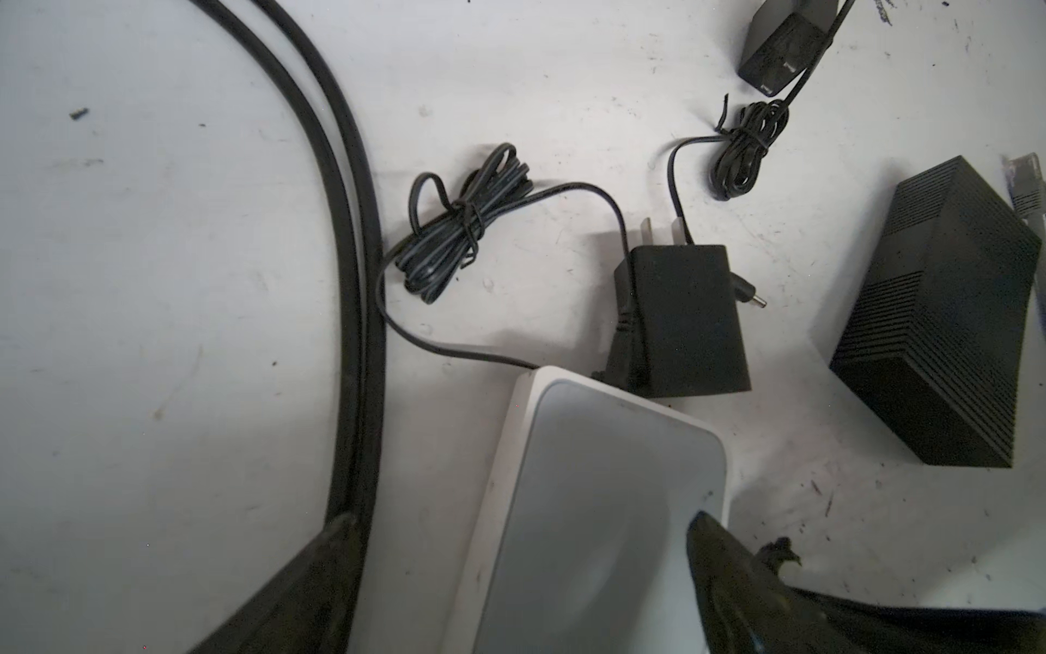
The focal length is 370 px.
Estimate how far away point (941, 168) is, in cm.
20.0
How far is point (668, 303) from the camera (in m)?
0.123
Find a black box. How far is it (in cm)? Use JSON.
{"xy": [933, 316], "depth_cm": 15.9}
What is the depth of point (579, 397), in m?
0.110
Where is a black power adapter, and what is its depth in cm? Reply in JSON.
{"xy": [685, 316], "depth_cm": 12.3}
